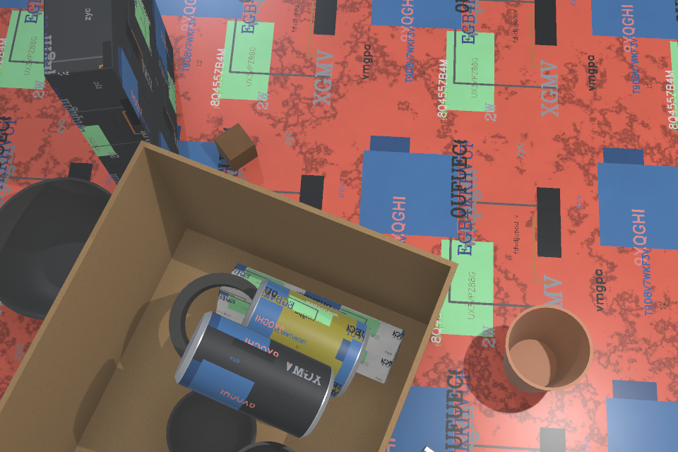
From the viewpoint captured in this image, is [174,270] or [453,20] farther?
[453,20]

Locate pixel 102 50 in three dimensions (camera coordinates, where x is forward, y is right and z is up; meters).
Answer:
(0.717, -0.192, 0.143)

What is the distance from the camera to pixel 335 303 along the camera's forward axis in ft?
3.022

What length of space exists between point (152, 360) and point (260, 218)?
218 mm

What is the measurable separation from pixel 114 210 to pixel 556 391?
488 millimetres

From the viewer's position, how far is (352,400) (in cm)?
91.9

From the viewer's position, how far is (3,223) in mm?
948

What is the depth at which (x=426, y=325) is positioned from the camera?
94.5cm

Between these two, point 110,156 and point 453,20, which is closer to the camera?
point 110,156

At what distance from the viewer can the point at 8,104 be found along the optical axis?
3.427ft

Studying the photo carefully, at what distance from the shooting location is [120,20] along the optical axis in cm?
76.3

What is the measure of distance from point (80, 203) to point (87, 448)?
0.265m

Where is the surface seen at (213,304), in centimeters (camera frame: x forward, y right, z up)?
(95.6, -13.6, -8.5)

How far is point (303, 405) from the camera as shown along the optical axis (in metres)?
0.722

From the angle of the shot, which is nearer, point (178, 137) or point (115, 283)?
point (115, 283)

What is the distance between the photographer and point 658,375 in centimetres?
92.6

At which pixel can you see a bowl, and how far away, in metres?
(207,426), 0.908 metres

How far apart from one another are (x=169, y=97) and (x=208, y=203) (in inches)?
7.68
